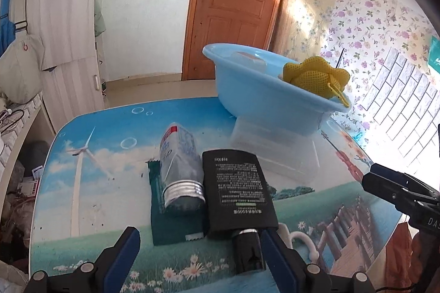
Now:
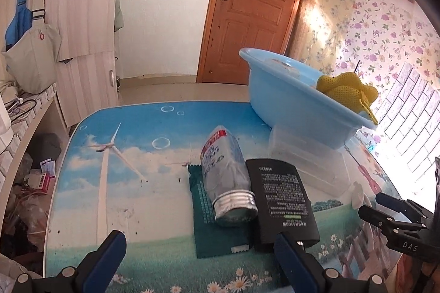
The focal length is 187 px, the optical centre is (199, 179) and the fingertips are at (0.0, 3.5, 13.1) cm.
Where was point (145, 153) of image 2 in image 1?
[114, 154]
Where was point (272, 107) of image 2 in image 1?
[236, 99]
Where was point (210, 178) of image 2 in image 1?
[162, 172]
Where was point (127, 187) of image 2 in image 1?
[97, 185]
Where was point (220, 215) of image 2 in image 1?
[167, 204]
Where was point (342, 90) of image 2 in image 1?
[309, 76]
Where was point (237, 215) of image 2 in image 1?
[184, 204]
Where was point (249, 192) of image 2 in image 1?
[195, 182]
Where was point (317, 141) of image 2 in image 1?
[283, 129]
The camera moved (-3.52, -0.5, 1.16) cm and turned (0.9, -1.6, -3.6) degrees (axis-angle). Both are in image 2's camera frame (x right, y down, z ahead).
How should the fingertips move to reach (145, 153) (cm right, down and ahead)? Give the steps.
Match in image 1: (114, 154)
Lens distortion: too large to triangulate
Estimated depth ≈ 19.8 cm
Right of the camera ≈ -5.9 cm
Down from the camera ≈ -2.9 cm
Offset = (right, down, depth) − fingertips = (-5.9, -2.9, 19.8) − (0.0, 3.5, 13.1) = (-5.9, -6.4, 6.7) cm
Between the fingers? no
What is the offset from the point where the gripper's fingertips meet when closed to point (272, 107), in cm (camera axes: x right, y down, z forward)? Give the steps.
Match in image 1: (236, 99)
Lens distortion: too large to triangulate
Estimated depth ≈ 22.7 cm
Right of the camera ≈ 9.8 cm
Down from the camera ≈ -9.8 cm
Offset = (right, down, depth) − fingertips = (9.8, -9.8, 22.7) − (0.0, 3.5, 13.1) = (9.8, -13.3, 9.6) cm
Between the fingers? no
